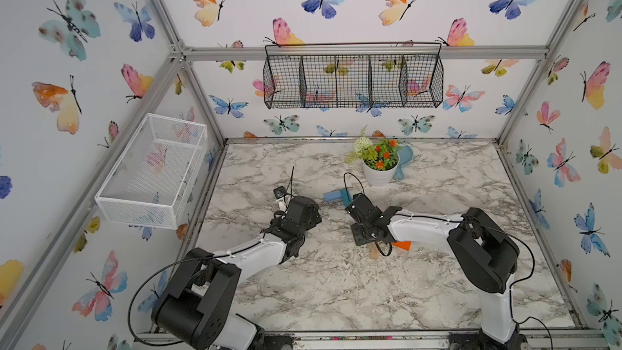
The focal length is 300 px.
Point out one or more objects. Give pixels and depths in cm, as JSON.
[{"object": "aluminium base rail", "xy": [327, 347], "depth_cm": 77.1}, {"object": "white pot with flowers", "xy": [381, 158], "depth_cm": 98.9}]
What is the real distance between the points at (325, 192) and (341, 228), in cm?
15.7
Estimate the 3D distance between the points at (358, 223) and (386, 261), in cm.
21.2
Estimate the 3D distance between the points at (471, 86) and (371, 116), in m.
0.385
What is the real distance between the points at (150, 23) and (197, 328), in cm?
84.6
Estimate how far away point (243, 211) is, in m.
1.025
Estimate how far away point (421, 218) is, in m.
0.626
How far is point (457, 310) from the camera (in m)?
0.822
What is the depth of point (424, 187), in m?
1.094
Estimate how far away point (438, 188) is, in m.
1.088
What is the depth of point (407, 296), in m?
0.847
